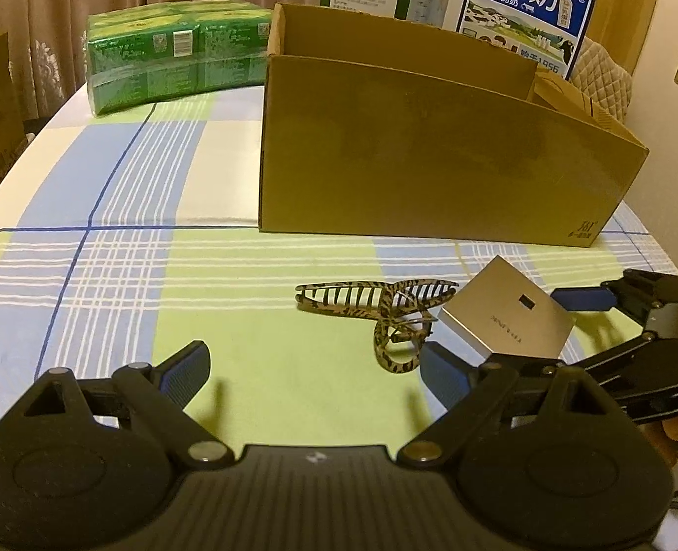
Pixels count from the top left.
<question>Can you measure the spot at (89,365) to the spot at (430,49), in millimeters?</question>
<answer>Around 428 millimetres</answer>
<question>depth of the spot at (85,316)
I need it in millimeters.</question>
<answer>Around 184 millimetres</answer>
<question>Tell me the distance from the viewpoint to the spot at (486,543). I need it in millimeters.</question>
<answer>Around 40 millimetres</answer>
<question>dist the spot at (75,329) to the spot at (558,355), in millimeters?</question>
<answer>Around 311 millimetres</answer>
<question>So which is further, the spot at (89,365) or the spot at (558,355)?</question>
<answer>The spot at (558,355)</answer>
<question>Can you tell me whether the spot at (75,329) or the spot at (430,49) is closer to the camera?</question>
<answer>The spot at (75,329)</answer>
